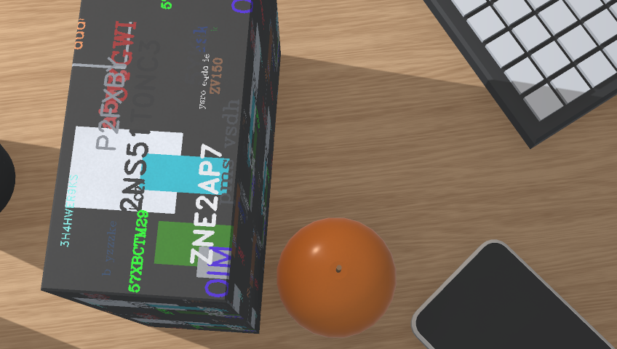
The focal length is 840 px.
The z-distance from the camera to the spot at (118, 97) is 29 centimetres.
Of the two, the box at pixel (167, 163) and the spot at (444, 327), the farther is the spot at (444, 327).
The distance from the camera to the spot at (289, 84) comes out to 50 centimetres.
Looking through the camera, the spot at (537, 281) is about 46 centimetres away.
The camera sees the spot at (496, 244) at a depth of 47 centimetres.
